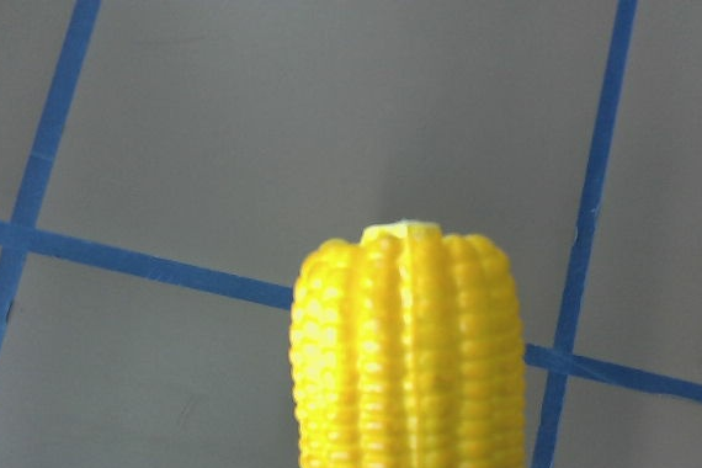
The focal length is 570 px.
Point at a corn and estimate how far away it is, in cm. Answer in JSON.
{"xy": [408, 351], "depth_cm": 11.0}
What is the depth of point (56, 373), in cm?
22.8
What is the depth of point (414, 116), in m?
0.256
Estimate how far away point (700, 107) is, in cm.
27.7
